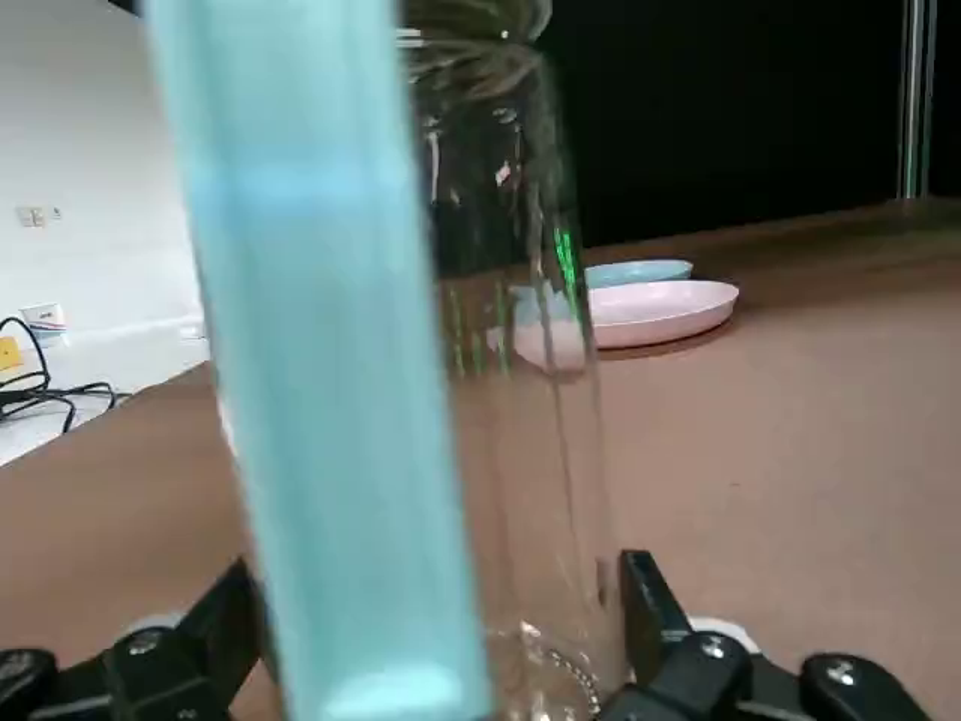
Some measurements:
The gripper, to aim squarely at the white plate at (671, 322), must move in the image up.
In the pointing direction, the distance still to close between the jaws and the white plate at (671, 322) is thirty centimetres.
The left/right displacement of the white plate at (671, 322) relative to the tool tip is fifteen centimetres to the right.
